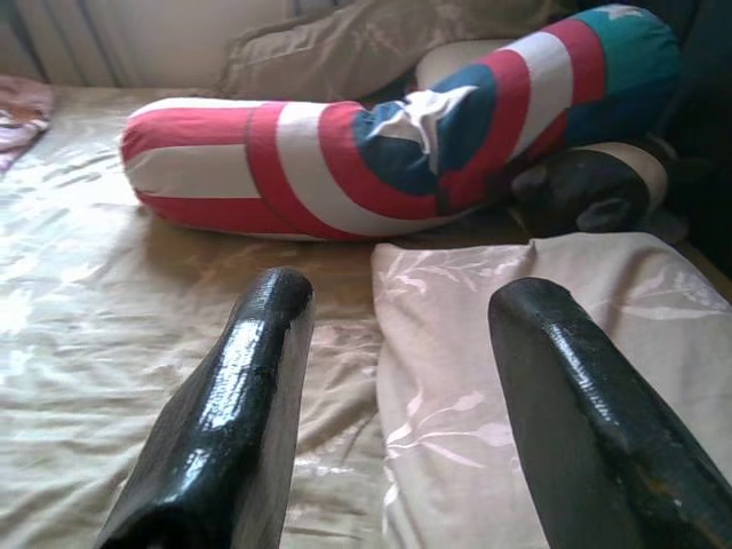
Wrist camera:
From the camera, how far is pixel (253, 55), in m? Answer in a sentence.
The distance from the camera to pixel (253, 55) comes out to 1.124 metres.
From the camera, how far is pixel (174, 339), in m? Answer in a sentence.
The distance from the camera to pixel (174, 339) comes out to 0.592 metres.
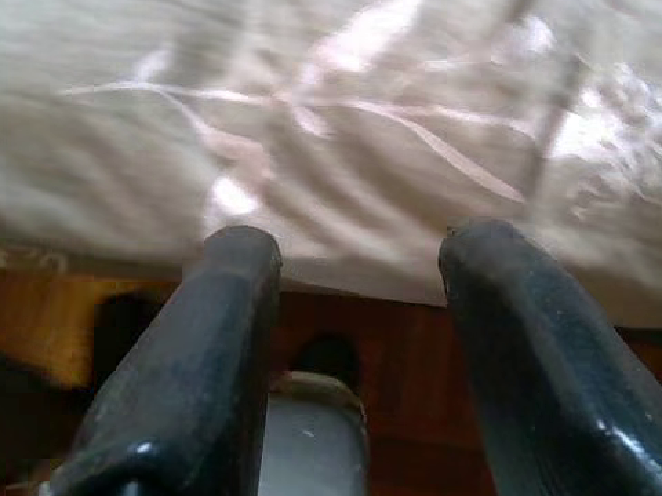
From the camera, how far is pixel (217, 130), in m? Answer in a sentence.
The distance from the camera to pixel (217, 130) comes out to 0.230 metres.
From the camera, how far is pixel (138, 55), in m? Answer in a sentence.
The distance from the camera to pixel (138, 55) comes out to 0.224 metres.
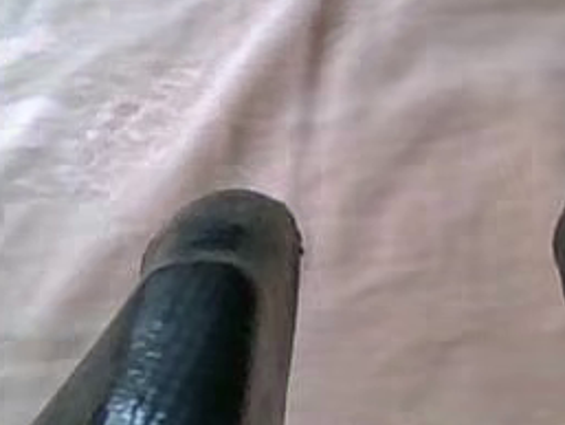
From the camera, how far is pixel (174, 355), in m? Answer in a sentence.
The distance from the camera to pixel (174, 355) comes out to 0.066 metres.
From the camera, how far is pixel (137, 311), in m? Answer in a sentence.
The distance from the camera to pixel (137, 311) comes out to 0.073 metres.
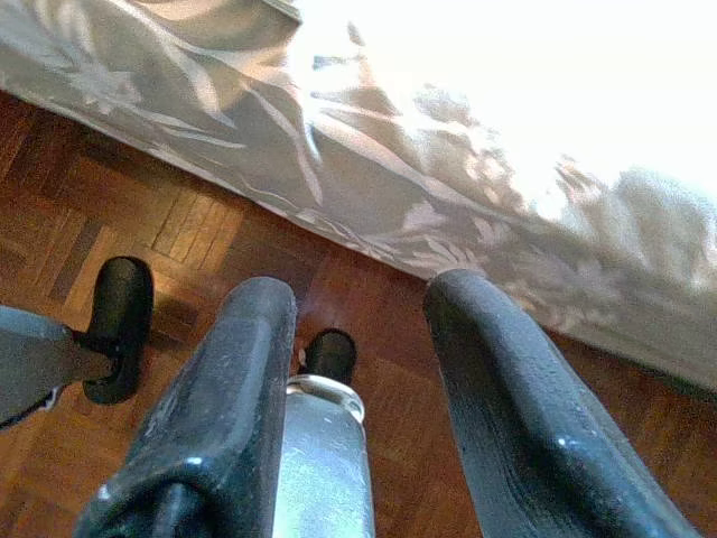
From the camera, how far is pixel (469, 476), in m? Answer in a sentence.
The distance from the camera to pixel (469, 476) comes out to 0.076 metres.
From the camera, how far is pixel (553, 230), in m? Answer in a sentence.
The distance from the camera to pixel (553, 230) comes out to 0.305 metres.
